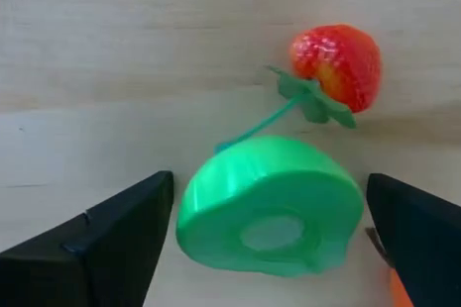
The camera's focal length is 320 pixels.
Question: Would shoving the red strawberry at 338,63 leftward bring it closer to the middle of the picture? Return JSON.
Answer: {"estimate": "yes"}

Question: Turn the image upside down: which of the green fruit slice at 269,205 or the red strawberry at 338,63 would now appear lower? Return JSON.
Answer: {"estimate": "the red strawberry"}

